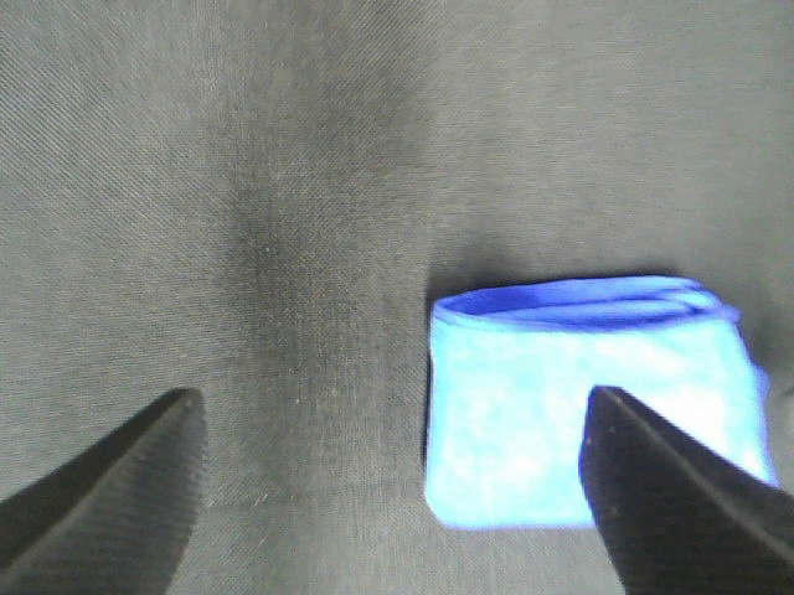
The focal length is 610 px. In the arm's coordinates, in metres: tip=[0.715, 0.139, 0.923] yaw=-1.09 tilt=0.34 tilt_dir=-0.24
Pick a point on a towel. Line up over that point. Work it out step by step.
Towel: at (519, 352)
Where the gripper would land: (300, 290)
Offset right in the image ≈ 0.101 m
Offset up in the image ≈ -0.027 m
Image right, in the arm's axes = (cos(yaw), sin(yaw)) = (cos(-1.09), sin(-1.09)) = (0.462, -0.887)
Image up, in the arm's axes = (-sin(yaw), cos(yaw)) = (0.887, 0.462)
Move = offset right × image right + offset up × image up = 0.101 × (0.462, -0.887) + (-0.027) × (0.887, 0.462) = (0.023, -0.102) m
Goal = tip + move = (0.715, 0.139) + (0.023, -0.102) = (0.738, 0.037) m
Length of the move = √(0.023² + (-0.102)²) = 0.105 m
Already lined up (within 0.02 m)? 0.105 ≥ 0.02, so no
